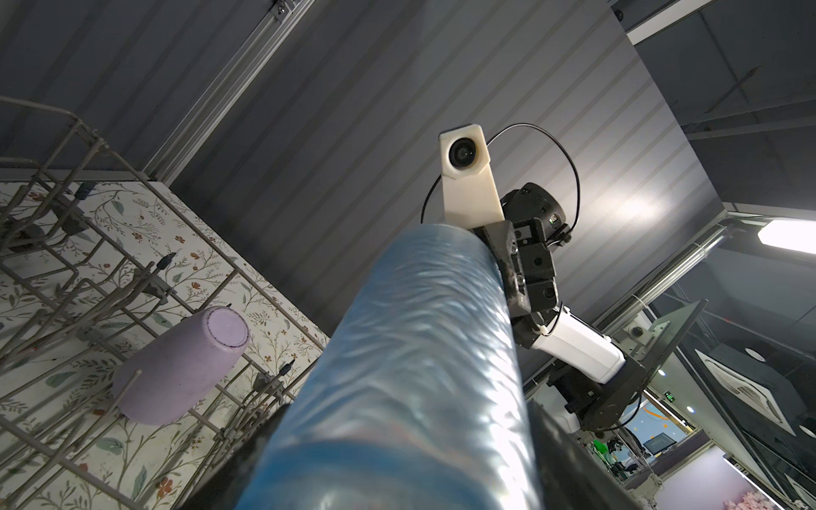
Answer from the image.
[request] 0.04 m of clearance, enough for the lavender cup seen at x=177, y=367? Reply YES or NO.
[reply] NO.
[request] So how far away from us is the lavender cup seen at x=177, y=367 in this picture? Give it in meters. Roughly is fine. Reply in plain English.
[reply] The estimated depth of the lavender cup seen at x=177, y=367 from the camera is 0.27 m.
